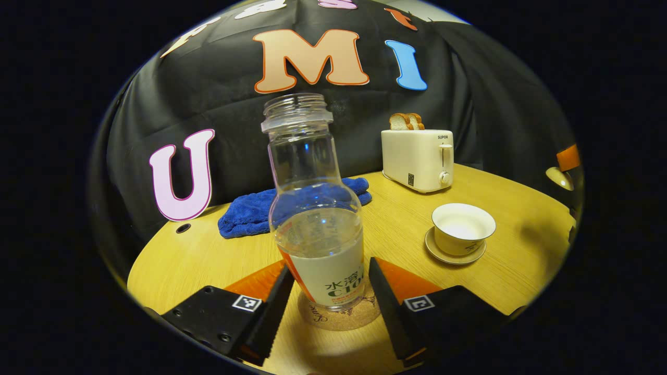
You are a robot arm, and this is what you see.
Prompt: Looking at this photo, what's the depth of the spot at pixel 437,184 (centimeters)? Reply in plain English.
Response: From the viewpoint of this photo, the spot at pixel 437,184 is 32.9cm away.

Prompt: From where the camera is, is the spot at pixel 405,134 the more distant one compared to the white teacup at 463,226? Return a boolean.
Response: True

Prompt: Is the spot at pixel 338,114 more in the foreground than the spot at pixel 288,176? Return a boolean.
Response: False

